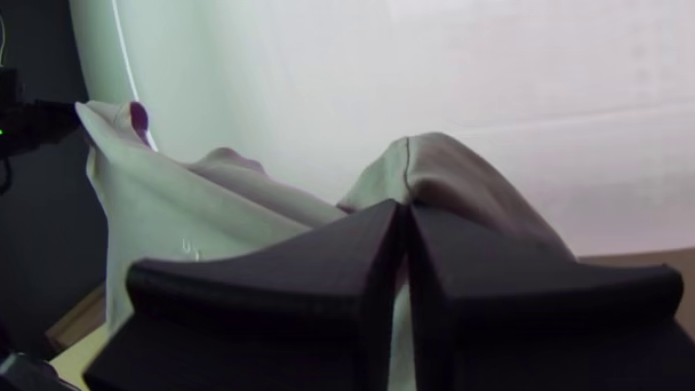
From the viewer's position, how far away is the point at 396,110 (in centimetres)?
66.2

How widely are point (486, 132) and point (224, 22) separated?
61.1 centimetres

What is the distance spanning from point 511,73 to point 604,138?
17.6 cm

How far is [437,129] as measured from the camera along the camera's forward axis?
0.64 m

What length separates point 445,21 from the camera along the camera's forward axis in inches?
21.30

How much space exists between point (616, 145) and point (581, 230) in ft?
0.53

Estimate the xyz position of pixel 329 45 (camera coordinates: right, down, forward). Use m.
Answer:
(-0.036, -0.269, 0.673)

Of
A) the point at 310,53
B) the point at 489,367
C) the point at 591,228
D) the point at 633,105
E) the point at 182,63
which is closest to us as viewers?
the point at 489,367

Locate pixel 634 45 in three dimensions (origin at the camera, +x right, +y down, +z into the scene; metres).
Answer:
(0.393, -0.189, 0.403)

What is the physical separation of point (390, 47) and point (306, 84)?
0.659 ft

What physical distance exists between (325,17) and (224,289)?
69.1cm

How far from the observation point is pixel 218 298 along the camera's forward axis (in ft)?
0.14

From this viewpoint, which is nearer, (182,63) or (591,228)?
(591,228)

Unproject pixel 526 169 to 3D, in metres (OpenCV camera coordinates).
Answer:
(0.283, -0.033, 0.582)

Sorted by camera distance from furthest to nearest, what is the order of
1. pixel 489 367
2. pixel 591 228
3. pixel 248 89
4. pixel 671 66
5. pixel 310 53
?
1. pixel 248 89
2. pixel 310 53
3. pixel 591 228
4. pixel 671 66
5. pixel 489 367

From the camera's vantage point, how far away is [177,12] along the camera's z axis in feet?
2.85

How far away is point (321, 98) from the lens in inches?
29.06

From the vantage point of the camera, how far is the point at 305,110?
773mm

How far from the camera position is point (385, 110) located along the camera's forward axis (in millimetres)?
673

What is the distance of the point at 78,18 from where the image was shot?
4.170ft

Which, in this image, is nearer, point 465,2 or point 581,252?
point 465,2

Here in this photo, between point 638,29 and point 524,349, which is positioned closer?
point 524,349

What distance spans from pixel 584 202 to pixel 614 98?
178mm
